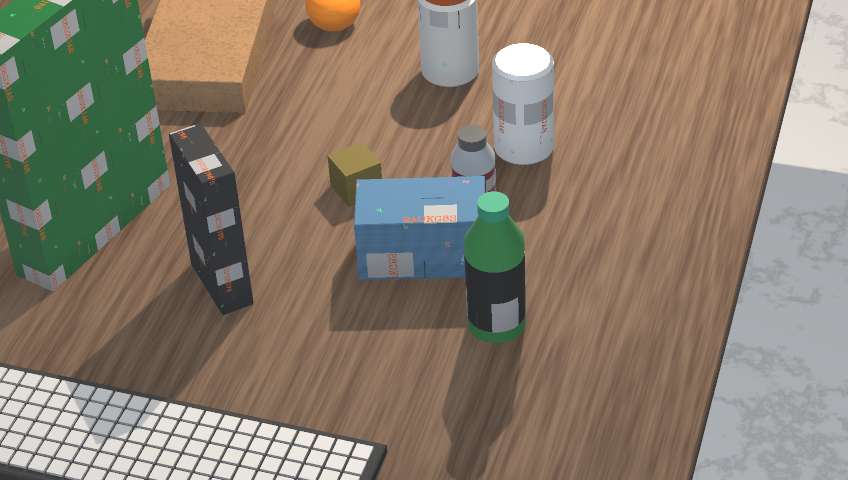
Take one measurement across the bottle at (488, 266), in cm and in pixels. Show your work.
Physical size ≈ 5.7 cm
Endpoints: (465, 267), (524, 266)
Size in pixels = √((524 - 465)² + (267 - 266)²) = 59 px
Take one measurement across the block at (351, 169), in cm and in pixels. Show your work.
Physical size ≈ 5.7 cm
Endpoints: (332, 187), (371, 152)
Size in pixels = √((371 - 332)² + (187 - 152)²) = 52 px
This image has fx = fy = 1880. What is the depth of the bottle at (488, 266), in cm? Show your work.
Distance = focal length × physical size / size in pixels = 1880 × 5.7 / 59 = 181.6 cm
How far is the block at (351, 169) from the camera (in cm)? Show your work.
Distance = focal length × physical size / size in pixels = 1880 × 5.7 / 52 = 206.1 cm
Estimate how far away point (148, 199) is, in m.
2.040
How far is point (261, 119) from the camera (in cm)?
214.9
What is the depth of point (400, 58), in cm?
222.5
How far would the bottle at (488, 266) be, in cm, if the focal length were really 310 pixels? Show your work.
Distance = focal length × physical size / size in pixels = 310 × 5.7 / 59 = 29.9 cm
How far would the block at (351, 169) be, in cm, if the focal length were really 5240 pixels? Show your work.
Distance = focal length × physical size / size in pixels = 5240 × 5.7 / 52 = 574.4 cm
